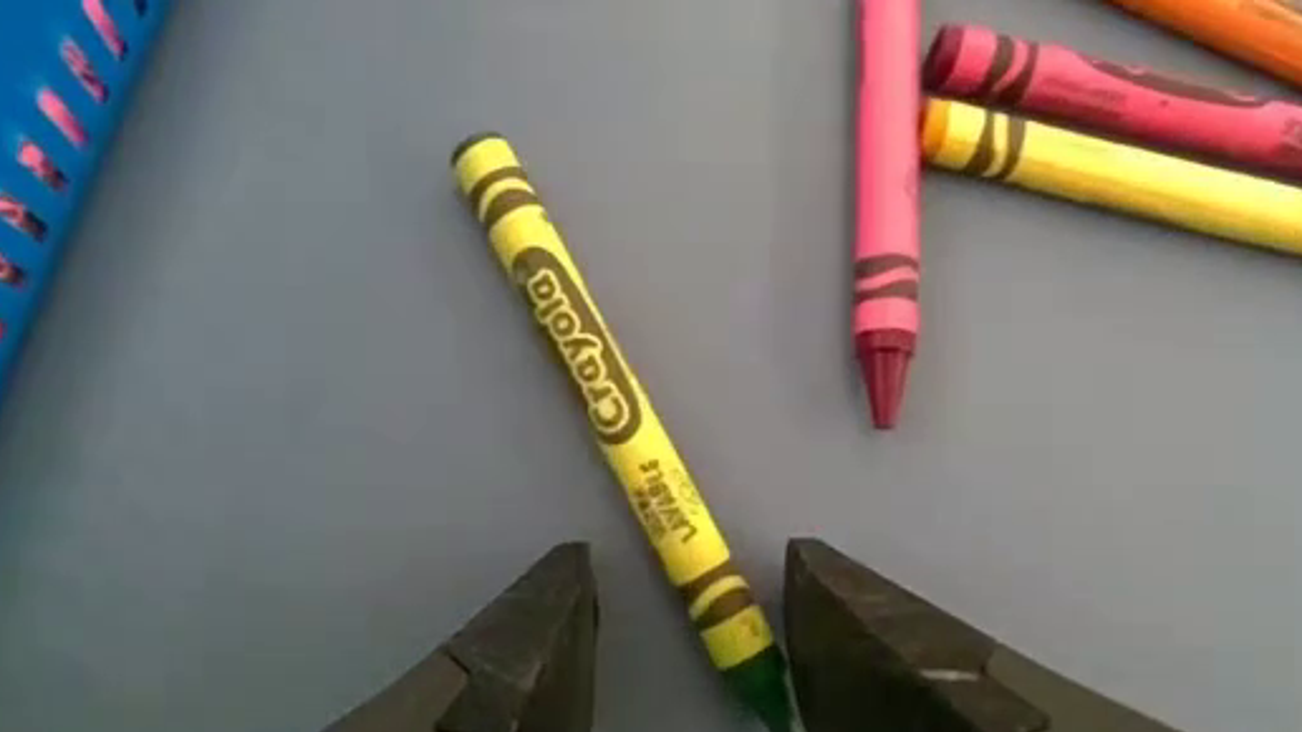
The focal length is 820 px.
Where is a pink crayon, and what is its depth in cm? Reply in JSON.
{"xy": [886, 205], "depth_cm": 11.2}
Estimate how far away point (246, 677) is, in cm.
10.6
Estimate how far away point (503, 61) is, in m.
0.121
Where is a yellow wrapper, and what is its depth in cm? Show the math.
Location: (606, 400)
Opposite edges: (474, 140), (749, 657)
Span in pixels = √((749 − 474)² + (657 − 140)²) = 586 px
Actual span ≈ 8.0 cm
Distance = focal length × actual span ÷ span in pixels = 820 × 8.0 ÷ 586 = 11.2 cm
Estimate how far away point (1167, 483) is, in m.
0.114
